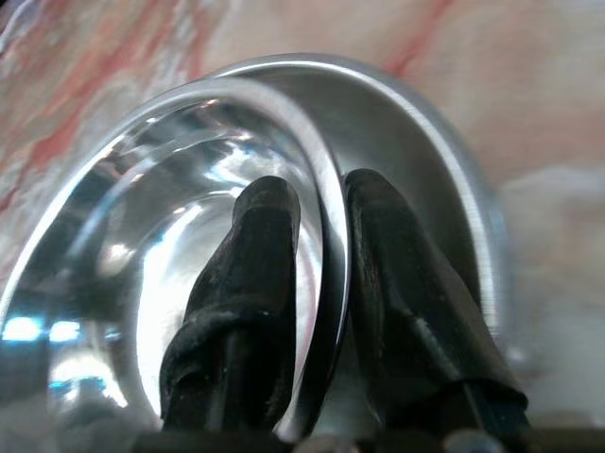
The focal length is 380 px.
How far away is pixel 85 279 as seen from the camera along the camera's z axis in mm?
162

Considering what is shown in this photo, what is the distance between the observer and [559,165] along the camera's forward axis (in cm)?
11.2

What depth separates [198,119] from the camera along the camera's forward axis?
13.9cm

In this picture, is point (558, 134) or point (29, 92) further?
point (29, 92)

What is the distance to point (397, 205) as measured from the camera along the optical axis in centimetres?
7.8

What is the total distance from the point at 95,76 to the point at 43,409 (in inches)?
11.39

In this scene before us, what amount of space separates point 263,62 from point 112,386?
0.157 m

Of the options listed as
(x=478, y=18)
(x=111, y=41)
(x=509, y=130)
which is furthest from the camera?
(x=111, y=41)

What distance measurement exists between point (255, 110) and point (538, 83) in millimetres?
95

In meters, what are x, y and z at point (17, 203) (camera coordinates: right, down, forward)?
(-0.221, -0.012, 0.298)

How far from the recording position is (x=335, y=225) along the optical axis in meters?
0.078

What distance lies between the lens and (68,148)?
0.296m

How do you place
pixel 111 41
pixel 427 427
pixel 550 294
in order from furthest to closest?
pixel 111 41, pixel 550 294, pixel 427 427

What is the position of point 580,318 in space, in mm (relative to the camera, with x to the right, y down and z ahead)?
(71, 25, 94)

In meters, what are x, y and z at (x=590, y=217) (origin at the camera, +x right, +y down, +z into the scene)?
(0.079, 0.000, 0.102)

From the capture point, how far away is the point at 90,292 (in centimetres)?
16.2

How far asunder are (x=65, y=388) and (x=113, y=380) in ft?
0.055

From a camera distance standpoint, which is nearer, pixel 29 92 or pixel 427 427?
pixel 427 427

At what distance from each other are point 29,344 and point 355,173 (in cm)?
14.4

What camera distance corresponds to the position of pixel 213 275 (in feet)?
0.212

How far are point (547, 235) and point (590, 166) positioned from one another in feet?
0.082

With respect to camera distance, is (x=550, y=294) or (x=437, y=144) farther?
(x=437, y=144)

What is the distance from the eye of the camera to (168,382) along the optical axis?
61mm
